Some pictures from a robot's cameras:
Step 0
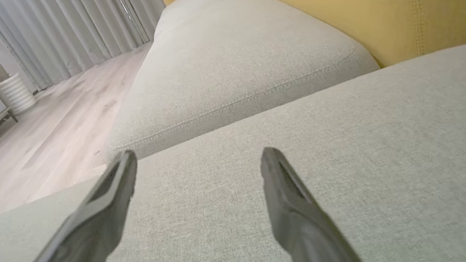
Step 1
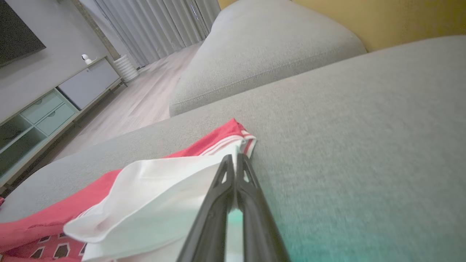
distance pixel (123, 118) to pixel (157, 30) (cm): 235
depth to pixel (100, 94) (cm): 226
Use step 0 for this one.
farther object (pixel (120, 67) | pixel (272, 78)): pixel (120, 67)
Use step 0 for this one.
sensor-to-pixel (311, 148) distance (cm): 30
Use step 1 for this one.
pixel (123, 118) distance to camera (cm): 168
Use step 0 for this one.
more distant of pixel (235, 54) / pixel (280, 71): pixel (235, 54)
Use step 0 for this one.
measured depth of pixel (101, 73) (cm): 302
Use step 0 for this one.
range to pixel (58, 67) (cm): 355
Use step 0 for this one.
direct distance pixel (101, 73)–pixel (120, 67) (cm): 27
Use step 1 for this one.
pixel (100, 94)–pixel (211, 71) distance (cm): 243
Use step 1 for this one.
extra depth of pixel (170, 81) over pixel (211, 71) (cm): 147
